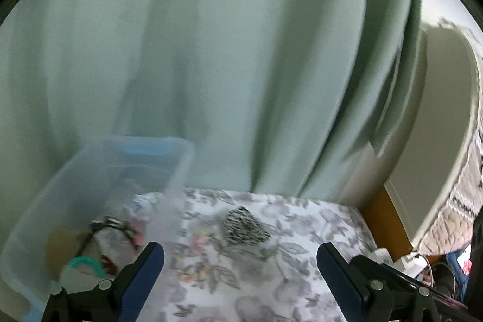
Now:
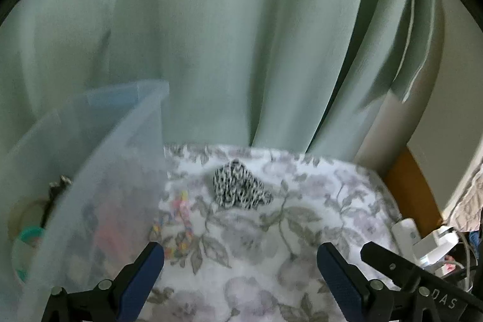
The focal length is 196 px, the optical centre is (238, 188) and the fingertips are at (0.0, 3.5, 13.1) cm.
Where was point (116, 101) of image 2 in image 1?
[145, 151]
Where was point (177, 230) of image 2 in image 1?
[195, 260]
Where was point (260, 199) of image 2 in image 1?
[260, 237]
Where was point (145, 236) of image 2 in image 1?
[169, 264]
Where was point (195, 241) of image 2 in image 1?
[210, 269]
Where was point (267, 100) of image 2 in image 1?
[269, 151]
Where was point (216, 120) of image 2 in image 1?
[225, 170]
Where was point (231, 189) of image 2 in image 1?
[238, 230]
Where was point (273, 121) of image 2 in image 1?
[272, 170]
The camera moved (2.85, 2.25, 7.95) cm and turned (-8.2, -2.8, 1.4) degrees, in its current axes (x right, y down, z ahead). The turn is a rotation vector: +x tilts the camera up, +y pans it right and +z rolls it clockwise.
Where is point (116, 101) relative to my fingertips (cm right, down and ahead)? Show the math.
In image 1: (145, 151)
Lens distortion: too large to triangulate
Depth by eye ≈ 22.3 cm
Right of the camera ≈ -17.9 cm
Down from the camera ≈ -12.7 cm
From the fingertips = (right, down, depth) - fingertips = (-17.9, -12.7, 22.3) - (0.0, 3.5, 13.1) = (-17.9, -16.2, 9.2) cm
Between the fingers? no
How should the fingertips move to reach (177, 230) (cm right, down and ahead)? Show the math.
In image 1: (195, 260)
Lens distortion: small
With the camera's turn undone = (195, 260) rotated by (8.2, 2.8, -1.4) degrees = (208, 230)
Parallax in x = 208 - 177 = 31 px
Pixels from centre = 208 - 238 = -30 px
Depth = (focal length · move right - pixels from centre · move ahead) / parallax = (196 · 2.85 - (-30) · 7.95) / 31 = (558.6 - (-238.5)) / 31 = 797.1 / 31 = 25.7 cm
Right of the camera ≈ -8.5 cm
Down from the camera ≈ 5.8 cm
From the fingertips = (right, down, depth) - fingertips = (-8.5, 5.8, 25.7) - (0.0, 3.5, 13.1) = (-8.5, 2.3, 12.6) cm
Between the fingers? no
